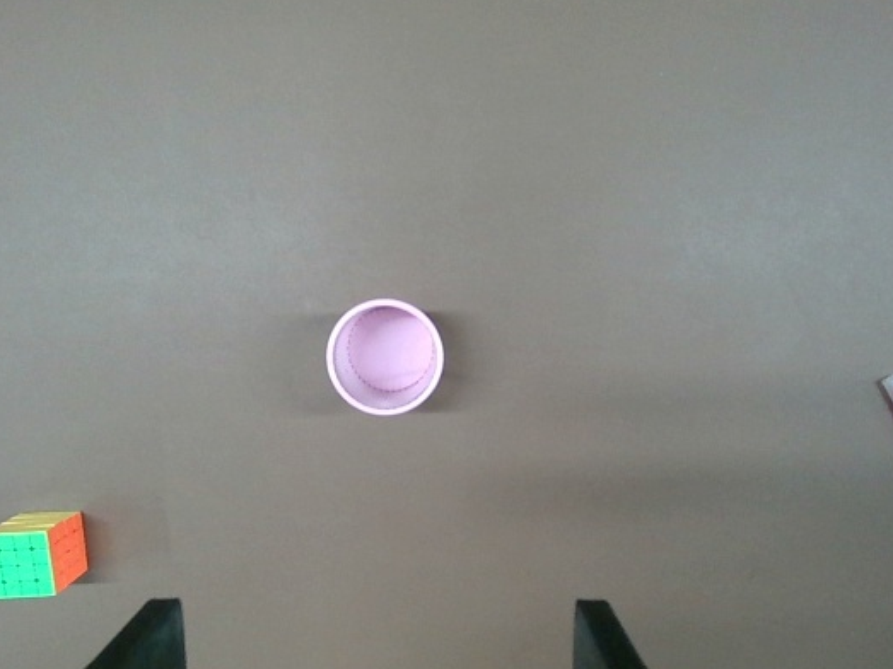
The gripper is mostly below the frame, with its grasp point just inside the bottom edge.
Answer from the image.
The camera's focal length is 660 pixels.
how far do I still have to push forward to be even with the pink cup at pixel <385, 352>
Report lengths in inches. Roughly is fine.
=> ~17 inches
